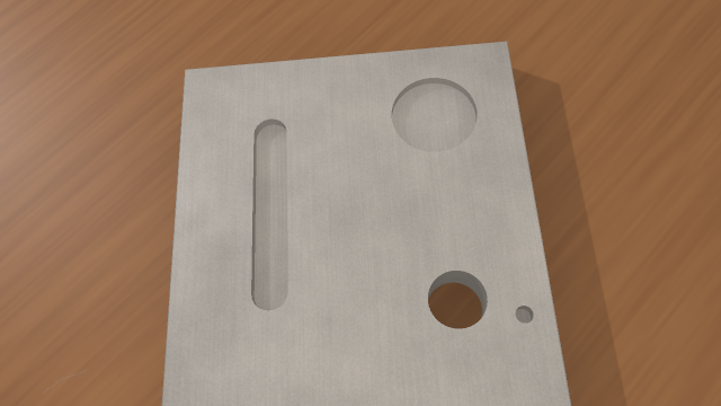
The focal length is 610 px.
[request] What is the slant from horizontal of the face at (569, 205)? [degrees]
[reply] 0°.
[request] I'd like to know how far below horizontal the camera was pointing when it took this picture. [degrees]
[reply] 67°.
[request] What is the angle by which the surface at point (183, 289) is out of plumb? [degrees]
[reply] 90°.
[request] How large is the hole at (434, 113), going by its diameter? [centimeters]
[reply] 4 cm.
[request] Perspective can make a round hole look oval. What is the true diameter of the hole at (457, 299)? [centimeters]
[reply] 2 cm.
